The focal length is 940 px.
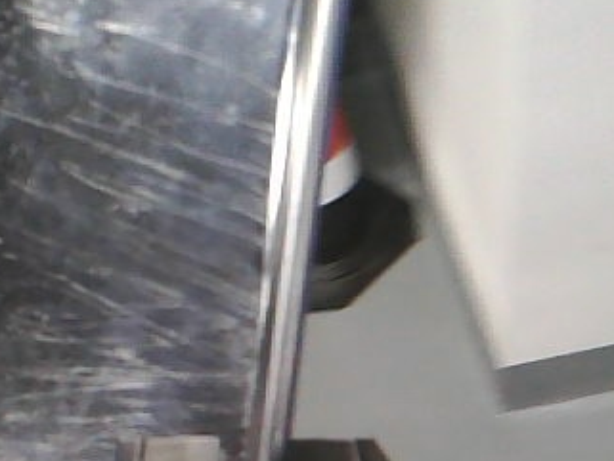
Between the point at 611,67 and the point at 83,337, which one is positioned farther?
the point at 611,67

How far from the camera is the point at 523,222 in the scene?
38.64 inches

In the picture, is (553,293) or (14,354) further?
(553,293)

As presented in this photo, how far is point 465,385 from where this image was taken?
1047 millimetres

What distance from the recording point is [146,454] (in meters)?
0.101

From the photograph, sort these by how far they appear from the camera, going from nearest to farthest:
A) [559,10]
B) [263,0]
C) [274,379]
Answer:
[274,379] → [263,0] → [559,10]

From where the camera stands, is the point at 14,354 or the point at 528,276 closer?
the point at 14,354

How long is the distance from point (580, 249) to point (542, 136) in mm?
146

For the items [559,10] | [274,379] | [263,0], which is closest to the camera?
[274,379]

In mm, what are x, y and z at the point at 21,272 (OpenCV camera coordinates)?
(-51, 7, 163)

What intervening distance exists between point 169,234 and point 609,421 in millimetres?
984

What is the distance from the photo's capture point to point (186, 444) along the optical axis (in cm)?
10.3

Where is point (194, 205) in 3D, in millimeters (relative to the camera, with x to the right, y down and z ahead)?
(-18, -4, 151)

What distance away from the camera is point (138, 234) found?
15.5cm

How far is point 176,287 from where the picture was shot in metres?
0.155

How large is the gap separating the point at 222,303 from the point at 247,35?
4.3 cm

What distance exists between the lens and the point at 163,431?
160 millimetres

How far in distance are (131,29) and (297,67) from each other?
0.052 meters

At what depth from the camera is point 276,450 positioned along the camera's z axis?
10.1 cm

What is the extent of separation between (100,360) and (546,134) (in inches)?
31.93

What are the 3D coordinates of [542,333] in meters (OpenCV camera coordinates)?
(0.252, 0.112, 1.037)

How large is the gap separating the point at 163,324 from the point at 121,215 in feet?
0.065

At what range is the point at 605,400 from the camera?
105.1cm
